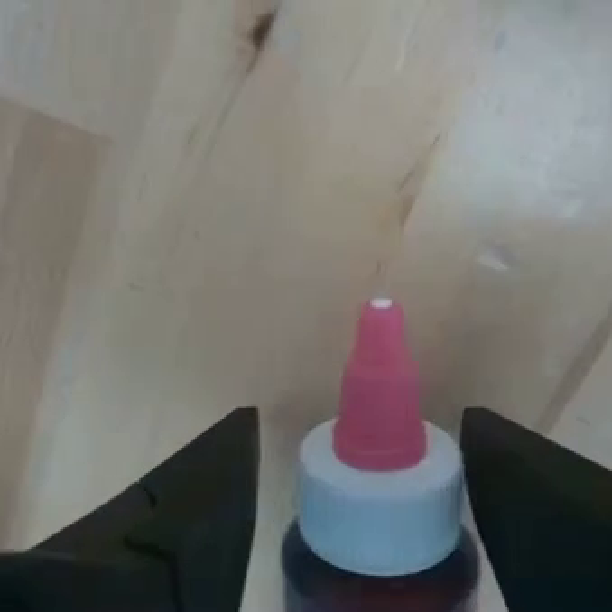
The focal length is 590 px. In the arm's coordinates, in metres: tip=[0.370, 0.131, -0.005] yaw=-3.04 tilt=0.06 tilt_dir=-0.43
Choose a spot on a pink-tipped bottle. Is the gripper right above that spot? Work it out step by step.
Pink-tipped bottle: at (381, 560)
Going straight down, the gripper lands at: (361, 427)
Error right in the picture: about 0.002 m
Error up in the picture: about -0.008 m
Picture right, in the arm's axes = (cos(yaw), sin(yaw)) = (cos(-3.04), sin(-3.04)) = (-0.995, -0.101)
Picture up, in the arm's axes = (-sin(yaw), cos(yaw)) = (0.101, -0.995)
Move = error right * picture right + error up * picture up = 0.002 * (-0.995, -0.101) + (-0.008) * (0.101, -0.995) = (-0.003, 0.008) m
New position = tip + move = (0.370, 0.131) + (-0.003, 0.008) = (0.367, 0.139) m
Length of the move = sqrt((-0.003)^2 + 0.008^2) = 0.009 m
Lined up (within 0.02 m)? 0.009 < 0.02, so yes
